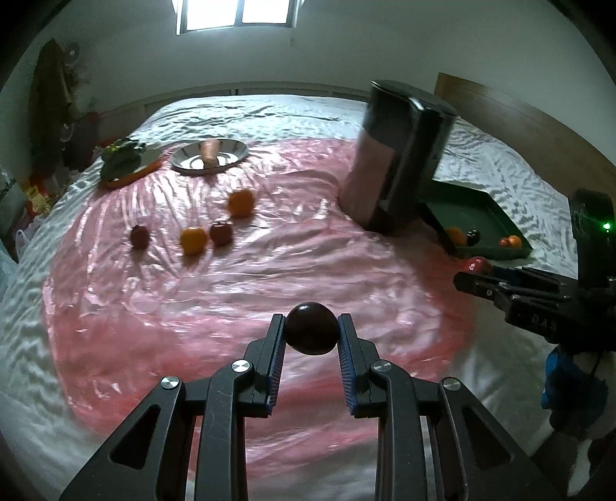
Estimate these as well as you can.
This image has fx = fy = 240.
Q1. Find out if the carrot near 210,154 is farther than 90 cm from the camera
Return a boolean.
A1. false

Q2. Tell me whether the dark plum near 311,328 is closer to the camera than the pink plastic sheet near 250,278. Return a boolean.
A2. true

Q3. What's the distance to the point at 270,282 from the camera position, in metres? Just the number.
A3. 0.250

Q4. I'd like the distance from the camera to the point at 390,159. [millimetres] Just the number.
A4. 279

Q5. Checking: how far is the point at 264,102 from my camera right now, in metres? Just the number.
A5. 0.976

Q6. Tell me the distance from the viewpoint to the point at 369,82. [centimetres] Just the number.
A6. 162.9

